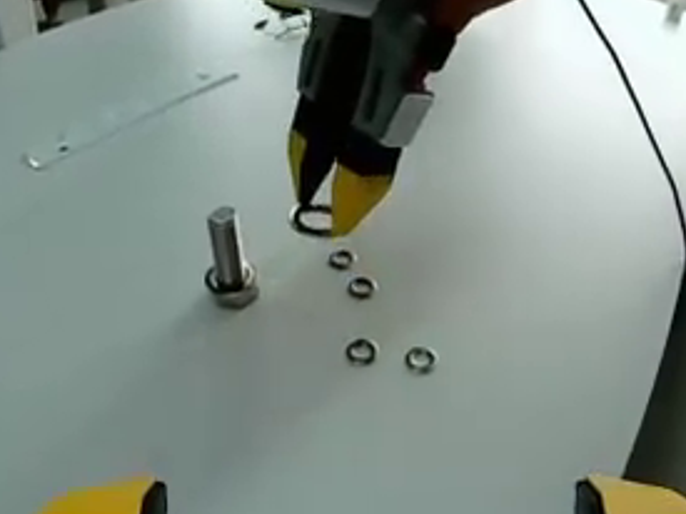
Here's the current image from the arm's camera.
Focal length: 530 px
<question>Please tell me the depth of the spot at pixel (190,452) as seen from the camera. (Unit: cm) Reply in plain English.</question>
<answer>The distance between the lens and the spot at pixel (190,452) is 26.0 centimeters.</answer>
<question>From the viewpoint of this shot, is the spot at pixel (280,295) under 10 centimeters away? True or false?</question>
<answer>False</answer>
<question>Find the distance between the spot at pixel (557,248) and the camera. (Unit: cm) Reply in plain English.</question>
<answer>Relative to the camera, the spot at pixel (557,248) sits at a depth of 39.6 centimeters.</answer>
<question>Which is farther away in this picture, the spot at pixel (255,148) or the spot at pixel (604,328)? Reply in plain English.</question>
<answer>Between the spot at pixel (255,148) and the spot at pixel (604,328), the one lying at greater depth is the spot at pixel (255,148).</answer>
